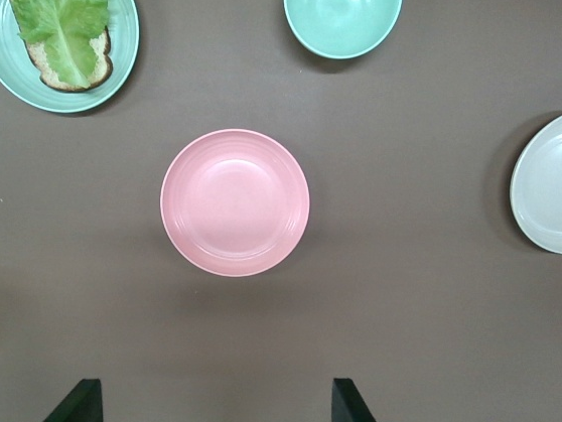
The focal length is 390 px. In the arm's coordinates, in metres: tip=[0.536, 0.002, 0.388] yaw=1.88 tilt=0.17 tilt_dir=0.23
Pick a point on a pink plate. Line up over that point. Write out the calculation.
Pink plate: pixel (234, 190)
Going straight down, the gripper lands at: (238, 213)
Error right in the image ≈ -0.005 m
Error up in the image ≈ 0.032 m
Image right, in the arm's axes = (cos(yaw), sin(yaw)) = (cos(1.88), sin(1.88)) = (-0.304, 0.953)
Image up, in the arm's axes = (-sin(yaw), cos(yaw)) = (-0.953, -0.304)
Move = error right * image right + error up * image up = -0.005 * (-0.304, 0.953) + 0.032 * (-0.953, -0.304) = (-0.029, -0.014) m
Goal = tip + move = (0.536, 0.002) + (-0.029, -0.014) = (0.507, -0.012) m
Length of the move = sqrt((-0.029)^2 + (-0.014)^2) = 0.032 m
Lined up before the move (within 0.02 m)? 0.032 >= 0.02, so no
